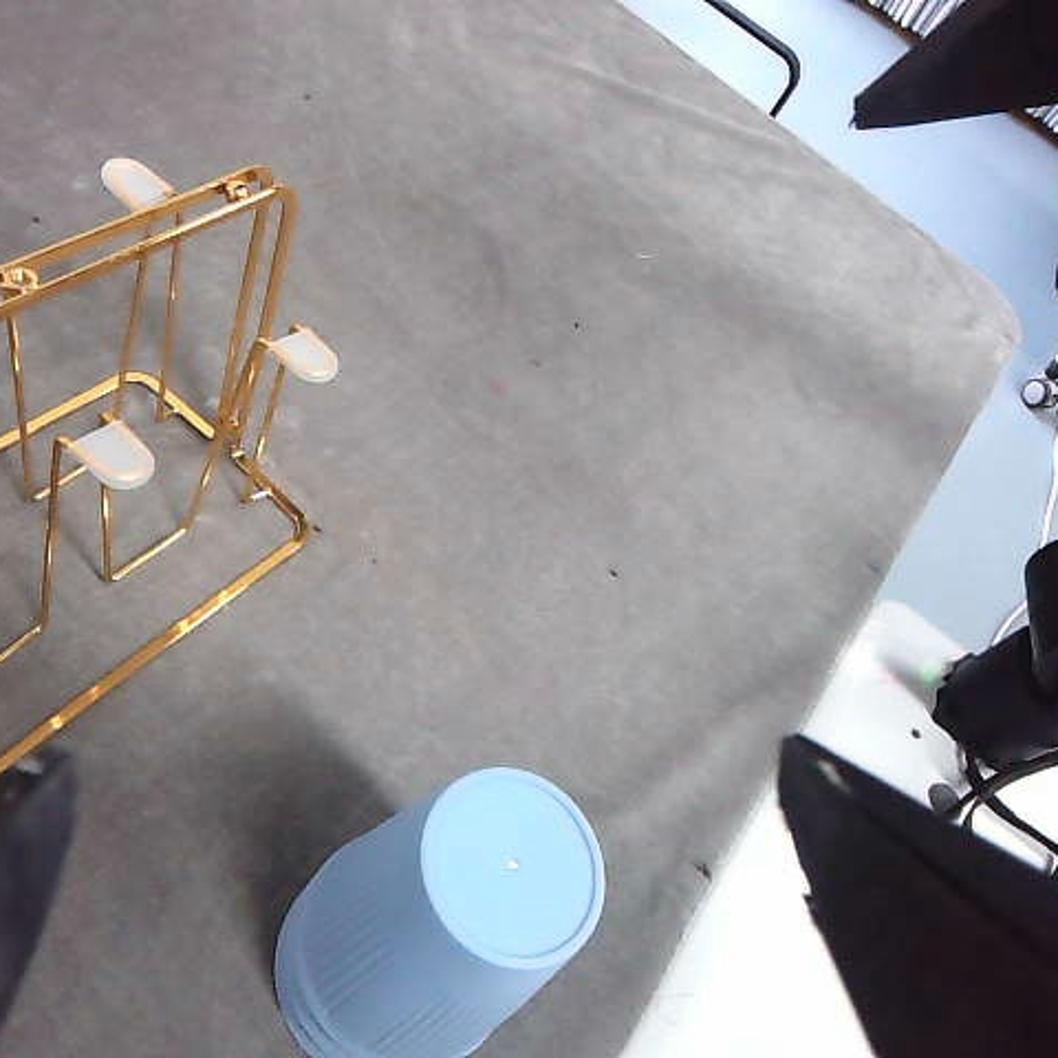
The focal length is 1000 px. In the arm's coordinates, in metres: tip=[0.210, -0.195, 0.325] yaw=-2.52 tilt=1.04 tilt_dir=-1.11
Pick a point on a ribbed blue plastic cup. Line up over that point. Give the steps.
Ribbed blue plastic cup: pixel (444, 915)
Going straight down, the gripper lands: below the image
Gap right in the image ~ 0.048 m
Gap up in the image ~ 0.037 m
Image right, in the arm's axes = (cos(yaw), sin(yaw)) = (cos(-2.52), sin(-2.52)) = (-0.813, -0.582)
Image up, in the arm's axes = (-sin(yaw), cos(yaw)) = (0.582, -0.813)
Move = gap right * image right + gap up * image up = 0.048 * (-0.813, -0.582) + 0.037 * (0.582, -0.813) = (-0.017, -0.058) m
Target = tip + move = (0.210, -0.195) + (-0.017, -0.058) = (0.193, -0.253) m
Distance to move = sqrt((-0.017)**2 + (-0.058)**2) = 0.060 m
Lined up to begin with (within 0.02 m)? 0.060 >= 0.02, so no
